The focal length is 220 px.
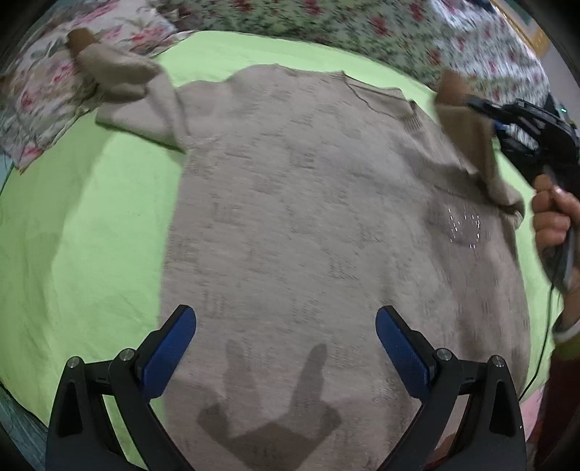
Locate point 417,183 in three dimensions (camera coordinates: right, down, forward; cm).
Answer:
(16.3, -7.3, 24.1)

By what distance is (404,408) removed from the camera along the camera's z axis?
0.146m

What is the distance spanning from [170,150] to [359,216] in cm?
22.4

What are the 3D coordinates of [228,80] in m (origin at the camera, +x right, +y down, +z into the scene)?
(-0.090, -0.243, 0.266)

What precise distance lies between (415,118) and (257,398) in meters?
0.437

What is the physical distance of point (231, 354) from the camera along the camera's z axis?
0.150 metres

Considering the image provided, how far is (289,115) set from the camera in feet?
0.819

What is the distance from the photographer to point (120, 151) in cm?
21.3

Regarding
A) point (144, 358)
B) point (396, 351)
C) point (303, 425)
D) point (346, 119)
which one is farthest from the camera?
point (346, 119)

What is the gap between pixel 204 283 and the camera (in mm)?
166

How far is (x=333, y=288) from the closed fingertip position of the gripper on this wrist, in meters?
0.061

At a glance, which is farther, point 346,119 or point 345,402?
point 346,119

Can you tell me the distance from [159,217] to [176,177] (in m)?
0.048

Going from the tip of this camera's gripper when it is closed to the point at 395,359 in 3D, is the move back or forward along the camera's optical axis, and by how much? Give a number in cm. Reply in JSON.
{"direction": "back", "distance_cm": 4.7}

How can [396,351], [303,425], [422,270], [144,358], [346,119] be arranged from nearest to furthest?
[144,358], [396,351], [303,425], [422,270], [346,119]

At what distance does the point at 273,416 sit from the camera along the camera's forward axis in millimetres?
134

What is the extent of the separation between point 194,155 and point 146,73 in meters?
0.204

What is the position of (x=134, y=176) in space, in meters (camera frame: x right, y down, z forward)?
(-0.177, -0.074, 0.205)

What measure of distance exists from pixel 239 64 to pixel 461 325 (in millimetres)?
499

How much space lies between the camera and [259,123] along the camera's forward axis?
0.240 metres

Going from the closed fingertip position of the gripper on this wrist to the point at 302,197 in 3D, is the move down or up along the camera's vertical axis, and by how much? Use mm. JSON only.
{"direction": "up", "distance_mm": 76}

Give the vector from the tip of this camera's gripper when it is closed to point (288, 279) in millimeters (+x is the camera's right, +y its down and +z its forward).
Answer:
(0, -4, 48)

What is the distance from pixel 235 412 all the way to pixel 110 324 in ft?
0.463

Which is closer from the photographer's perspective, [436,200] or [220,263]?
[220,263]

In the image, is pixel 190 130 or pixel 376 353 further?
pixel 190 130

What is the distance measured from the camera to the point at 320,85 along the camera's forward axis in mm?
281

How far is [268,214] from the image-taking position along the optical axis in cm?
19.7
